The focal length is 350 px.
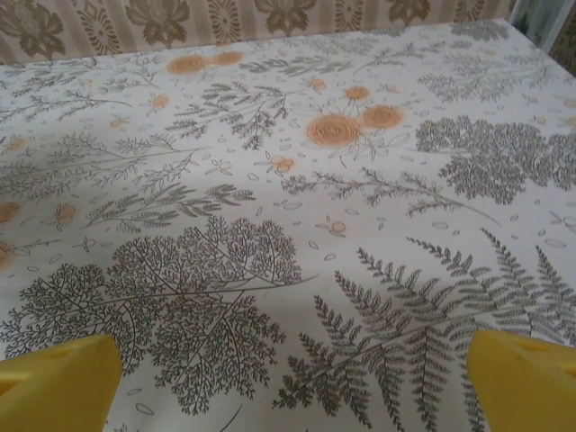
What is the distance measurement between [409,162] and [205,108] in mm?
171

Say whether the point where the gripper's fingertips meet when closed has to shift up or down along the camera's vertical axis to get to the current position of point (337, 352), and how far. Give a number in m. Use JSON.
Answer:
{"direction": "down", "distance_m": 0.026}

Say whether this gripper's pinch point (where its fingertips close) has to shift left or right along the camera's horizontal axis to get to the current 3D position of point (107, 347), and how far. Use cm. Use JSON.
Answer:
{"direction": "left", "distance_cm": 4.7}

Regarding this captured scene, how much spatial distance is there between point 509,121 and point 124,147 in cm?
29.2

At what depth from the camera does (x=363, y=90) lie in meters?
0.30

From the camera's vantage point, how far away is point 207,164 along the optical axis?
249mm

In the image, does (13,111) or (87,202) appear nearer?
(87,202)

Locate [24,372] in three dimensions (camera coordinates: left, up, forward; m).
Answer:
(0.054, -0.032, 0.071)

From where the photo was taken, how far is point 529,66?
311mm

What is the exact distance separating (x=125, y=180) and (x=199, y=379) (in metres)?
0.15

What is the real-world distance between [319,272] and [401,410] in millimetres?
73

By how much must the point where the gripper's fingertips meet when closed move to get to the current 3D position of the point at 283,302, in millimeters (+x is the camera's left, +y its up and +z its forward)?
(5, -8, 83)

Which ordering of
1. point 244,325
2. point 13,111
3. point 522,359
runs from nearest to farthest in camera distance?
point 522,359
point 244,325
point 13,111

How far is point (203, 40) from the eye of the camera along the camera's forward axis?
40.2 centimetres

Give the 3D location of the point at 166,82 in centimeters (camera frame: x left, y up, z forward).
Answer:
(11.7, 12.5, 32.8)

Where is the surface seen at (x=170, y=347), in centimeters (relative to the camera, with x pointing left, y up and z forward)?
(5.7, -6.2, 16.5)

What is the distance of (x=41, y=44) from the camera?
39.1 centimetres

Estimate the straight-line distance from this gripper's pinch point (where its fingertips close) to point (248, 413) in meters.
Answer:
0.07

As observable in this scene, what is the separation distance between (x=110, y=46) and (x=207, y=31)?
0.11 meters

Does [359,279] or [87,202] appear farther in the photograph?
[87,202]

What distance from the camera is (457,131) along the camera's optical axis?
10.07 inches

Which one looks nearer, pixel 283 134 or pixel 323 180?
pixel 323 180

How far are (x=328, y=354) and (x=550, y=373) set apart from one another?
0.10 metres

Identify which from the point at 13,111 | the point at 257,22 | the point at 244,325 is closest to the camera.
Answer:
the point at 244,325

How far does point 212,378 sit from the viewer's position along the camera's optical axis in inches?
6.11

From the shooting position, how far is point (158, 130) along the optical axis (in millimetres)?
279

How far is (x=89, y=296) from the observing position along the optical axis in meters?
0.18
